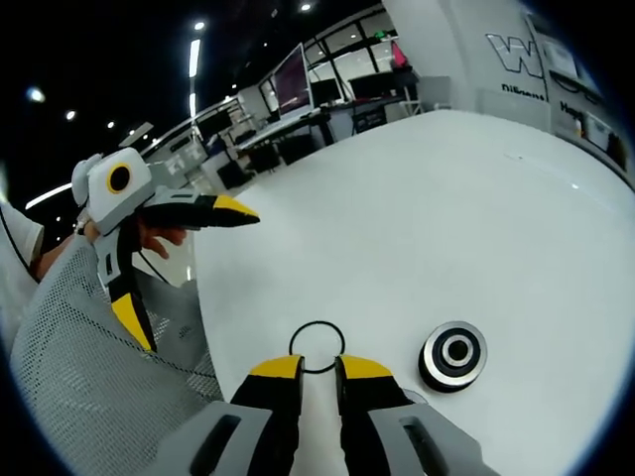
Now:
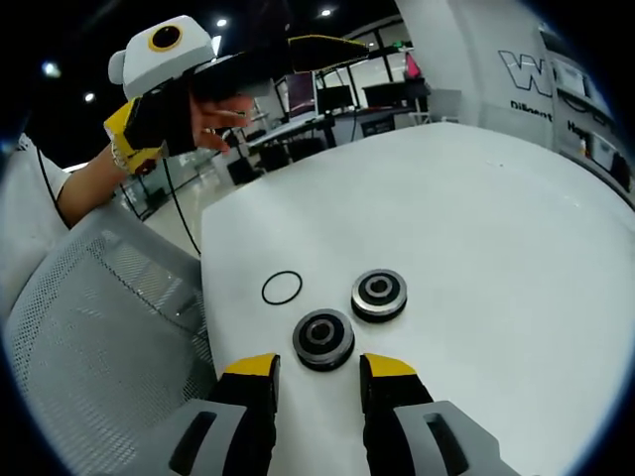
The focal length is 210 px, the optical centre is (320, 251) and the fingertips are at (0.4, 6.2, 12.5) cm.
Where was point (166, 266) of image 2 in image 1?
[151, 309]
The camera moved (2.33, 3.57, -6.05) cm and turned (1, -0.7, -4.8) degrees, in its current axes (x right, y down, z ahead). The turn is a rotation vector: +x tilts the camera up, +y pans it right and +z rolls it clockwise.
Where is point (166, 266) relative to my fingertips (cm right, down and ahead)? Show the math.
In image 1: (151, 309)
Lens distortion: too large to triangulate
Depth by eye ≈ 24.2 cm
Right of the camera ≈ -22.0 cm
Down from the camera ≈ 2.1 cm
From the fingertips = (right, down, depth) − fingertips = (-22.0, 2.1, 24.2) − (0.4, 6.2, 12.5) = (-22.4, -4.1, 11.7) cm
Would closing now pinch that exact spot? no
